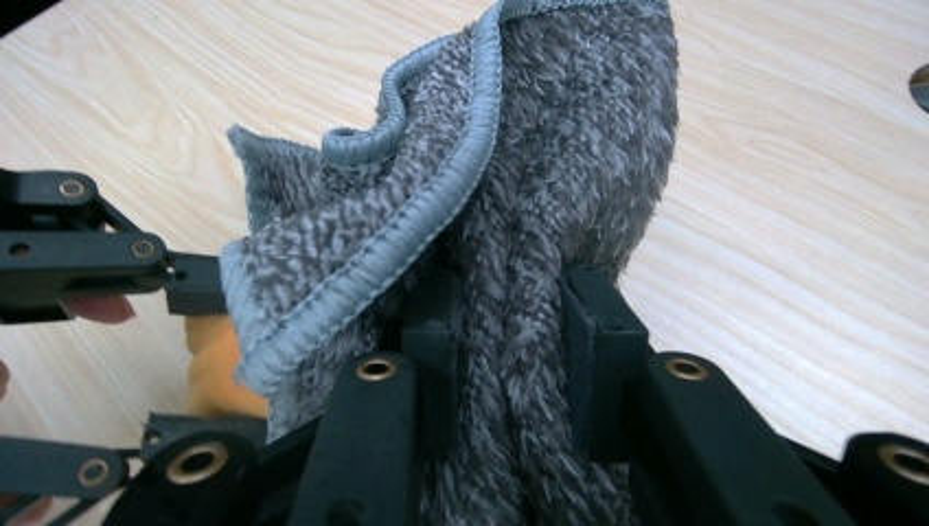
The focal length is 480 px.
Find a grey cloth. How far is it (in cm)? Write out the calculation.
Position in the image: (500, 180)
Opposite edges: (222, 261), (625, 261)
Size in the image = 625 - 222 = 403 px
Real size ≈ 8.1 cm
Distance from the camera = focal length * real size / size in the image = 480 * 8.1 / 403 = 9.6 cm
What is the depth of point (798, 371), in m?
0.191
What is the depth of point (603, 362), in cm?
7.4
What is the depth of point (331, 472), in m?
0.052
